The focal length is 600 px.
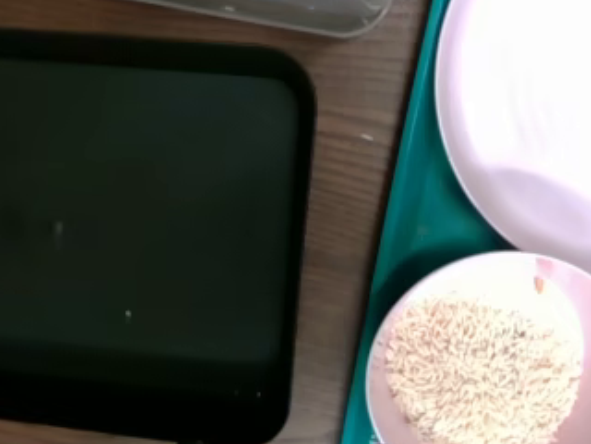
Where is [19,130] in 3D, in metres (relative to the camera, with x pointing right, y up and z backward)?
(-0.142, 0.047, -0.309)

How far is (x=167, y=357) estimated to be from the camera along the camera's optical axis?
319 millimetres

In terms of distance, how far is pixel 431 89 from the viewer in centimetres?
28.5

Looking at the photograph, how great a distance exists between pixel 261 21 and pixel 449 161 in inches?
4.38

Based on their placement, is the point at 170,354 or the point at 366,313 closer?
the point at 366,313

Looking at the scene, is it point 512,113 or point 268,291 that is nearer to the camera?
point 512,113

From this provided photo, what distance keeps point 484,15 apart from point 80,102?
7.81 inches

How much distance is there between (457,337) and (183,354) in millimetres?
142

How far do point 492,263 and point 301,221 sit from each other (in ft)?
0.304

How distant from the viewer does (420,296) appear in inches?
11.55

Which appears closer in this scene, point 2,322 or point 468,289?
point 468,289

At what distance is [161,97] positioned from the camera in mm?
301

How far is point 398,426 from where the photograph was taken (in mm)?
287

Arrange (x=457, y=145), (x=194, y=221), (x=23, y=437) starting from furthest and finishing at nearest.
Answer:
(x=23, y=437), (x=194, y=221), (x=457, y=145)

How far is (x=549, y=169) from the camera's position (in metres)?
0.287

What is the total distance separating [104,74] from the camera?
302 millimetres

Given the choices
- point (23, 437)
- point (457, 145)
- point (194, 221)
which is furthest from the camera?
point (23, 437)

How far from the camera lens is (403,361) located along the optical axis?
0.961 ft

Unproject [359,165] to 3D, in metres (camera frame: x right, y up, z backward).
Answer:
(0.031, 0.027, -0.300)

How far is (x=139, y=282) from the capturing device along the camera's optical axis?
1.034 feet

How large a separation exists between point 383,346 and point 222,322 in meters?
0.086

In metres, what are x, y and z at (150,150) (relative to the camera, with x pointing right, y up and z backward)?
(-0.073, 0.036, -0.305)

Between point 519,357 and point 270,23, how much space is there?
0.201 metres
